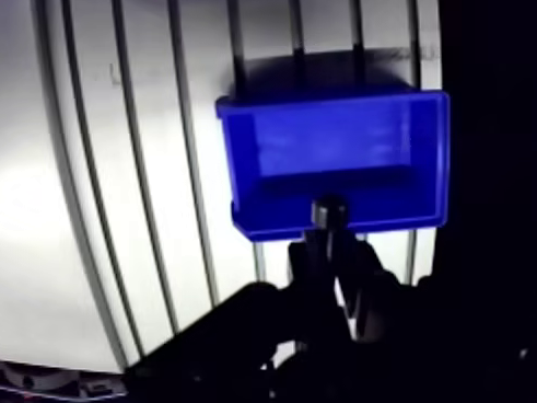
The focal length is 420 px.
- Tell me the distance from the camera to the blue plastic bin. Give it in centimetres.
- 36 cm
